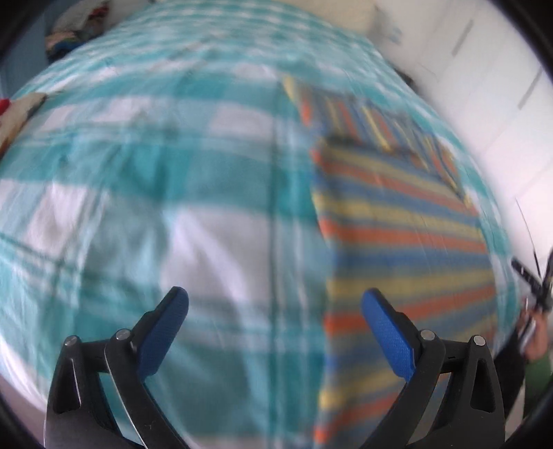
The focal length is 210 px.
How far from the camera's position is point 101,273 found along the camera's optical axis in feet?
0.37

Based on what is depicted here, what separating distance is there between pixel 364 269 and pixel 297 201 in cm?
8.3

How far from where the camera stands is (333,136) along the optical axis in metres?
0.25

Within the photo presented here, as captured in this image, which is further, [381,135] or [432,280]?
[381,135]

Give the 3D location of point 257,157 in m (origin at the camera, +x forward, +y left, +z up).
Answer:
(0.201, 0.016, 0.070)

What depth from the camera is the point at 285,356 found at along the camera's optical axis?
0.398 ft

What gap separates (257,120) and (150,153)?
0.13 meters

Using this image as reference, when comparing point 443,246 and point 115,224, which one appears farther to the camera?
point 443,246

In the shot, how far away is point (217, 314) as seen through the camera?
125 millimetres

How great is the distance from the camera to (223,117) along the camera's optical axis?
0.22m

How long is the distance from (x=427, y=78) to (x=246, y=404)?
2.23 m

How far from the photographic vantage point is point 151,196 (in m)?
0.15

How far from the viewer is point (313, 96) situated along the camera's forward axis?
0.966 ft

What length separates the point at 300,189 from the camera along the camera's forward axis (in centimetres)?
19.5

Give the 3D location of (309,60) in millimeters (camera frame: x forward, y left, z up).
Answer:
(405, -89, 417)

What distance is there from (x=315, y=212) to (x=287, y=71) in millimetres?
327

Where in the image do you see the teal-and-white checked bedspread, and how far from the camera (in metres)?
(193, 193), 0.163 metres

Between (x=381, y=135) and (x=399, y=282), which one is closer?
(x=399, y=282)

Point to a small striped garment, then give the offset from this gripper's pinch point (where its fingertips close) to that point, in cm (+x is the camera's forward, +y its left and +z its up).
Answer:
[401,221], offset (7.3, -14.0, 4.3)
